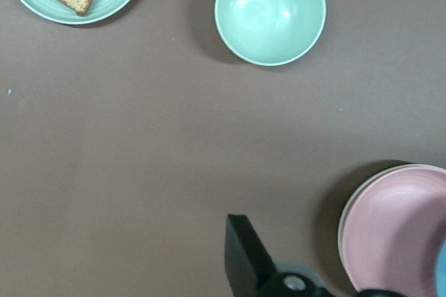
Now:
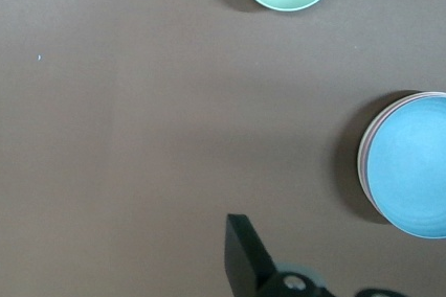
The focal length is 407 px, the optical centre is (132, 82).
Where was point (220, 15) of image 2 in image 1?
[198, 64]
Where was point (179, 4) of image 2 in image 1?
[157, 49]
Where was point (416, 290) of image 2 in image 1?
out of view
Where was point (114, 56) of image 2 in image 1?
[86, 97]
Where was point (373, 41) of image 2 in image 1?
[359, 104]
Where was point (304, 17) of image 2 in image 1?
[286, 73]
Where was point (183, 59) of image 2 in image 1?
[157, 106]
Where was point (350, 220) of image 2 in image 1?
hidden
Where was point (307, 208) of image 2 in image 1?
hidden
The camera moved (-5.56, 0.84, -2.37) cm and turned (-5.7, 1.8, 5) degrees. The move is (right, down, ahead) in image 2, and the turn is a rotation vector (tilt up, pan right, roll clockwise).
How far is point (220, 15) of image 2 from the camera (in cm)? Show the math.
Match in image 1: (198, 64)
Lens distortion: small
With the camera's turn undone = (198, 64) rotated by (5.7, -1.8, -5) degrees = (182, 18)
Shift in x = 182 - 220 = -38 px
Pixels from centre = 182 - 132 = 50 px
Depth = (focal length * move right - pixels from centre * move ahead) / shift = (407 * (-5.56) - 50 * (-2.37)) / (-38) = (-2262.92 - (-118.5)) / (-38) = -2144.42 / (-38) = 56.4 cm
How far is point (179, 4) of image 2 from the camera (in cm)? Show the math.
Match in image 1: (157, 49)
Lens distortion: small
With the camera's turn undone = (157, 49) rotated by (5.7, -1.8, -5) degrees = (140, 6)
Shift in x = 140 - 179 = -39 px
Pixels from centre = 140 - 132 = 8 px
Depth = (focal length * move right - pixels from centre * move ahead) / shift = (407 * (-5.56) - 8 * (-2.37)) / (-39) = (-2262.92 - (-18.96)) / (-39) = -2243.96 / (-39) = 57.5 cm
